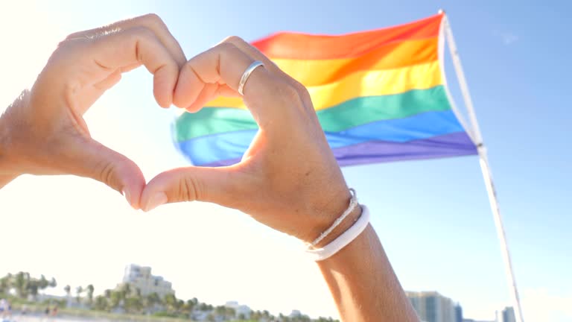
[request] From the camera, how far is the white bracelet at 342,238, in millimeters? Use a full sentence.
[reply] Looking through the camera, the white bracelet at 342,238 is about 739 mm away.
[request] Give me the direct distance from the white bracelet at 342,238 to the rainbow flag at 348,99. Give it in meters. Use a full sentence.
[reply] From the white bracelet at 342,238 to the rainbow flag at 348,99 it is 2.198 m.
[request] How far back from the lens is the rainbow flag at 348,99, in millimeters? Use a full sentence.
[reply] From where the picture was taken, the rainbow flag at 348,99 is about 2905 mm away.
